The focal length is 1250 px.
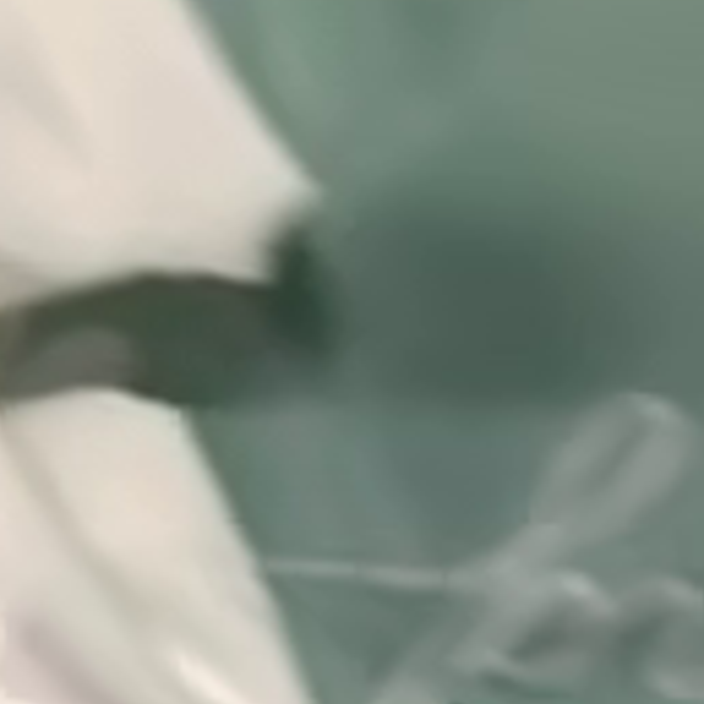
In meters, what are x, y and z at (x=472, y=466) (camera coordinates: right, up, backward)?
(0.014, -0.014, -0.151)

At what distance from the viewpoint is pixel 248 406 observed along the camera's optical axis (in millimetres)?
161

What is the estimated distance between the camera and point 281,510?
0.539 ft

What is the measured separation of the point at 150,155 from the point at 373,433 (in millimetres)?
44

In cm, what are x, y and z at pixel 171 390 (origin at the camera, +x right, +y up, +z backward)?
(-2.4, -0.5, -16.5)

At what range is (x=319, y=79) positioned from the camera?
145 millimetres

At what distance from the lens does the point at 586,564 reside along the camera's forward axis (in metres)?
0.149

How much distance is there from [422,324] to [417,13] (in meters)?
0.033

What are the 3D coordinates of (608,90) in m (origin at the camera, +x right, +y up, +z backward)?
(0.025, 0.026, -0.134)

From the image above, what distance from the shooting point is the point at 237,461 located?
165mm

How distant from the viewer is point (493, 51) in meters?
0.137

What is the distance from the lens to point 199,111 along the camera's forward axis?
151mm

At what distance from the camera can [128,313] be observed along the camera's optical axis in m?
0.164

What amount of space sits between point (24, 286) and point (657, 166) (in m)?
0.083

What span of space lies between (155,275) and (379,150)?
0.034 meters

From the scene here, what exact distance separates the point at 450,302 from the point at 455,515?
0.027 metres

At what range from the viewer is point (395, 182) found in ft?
0.474

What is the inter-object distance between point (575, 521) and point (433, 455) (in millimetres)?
18
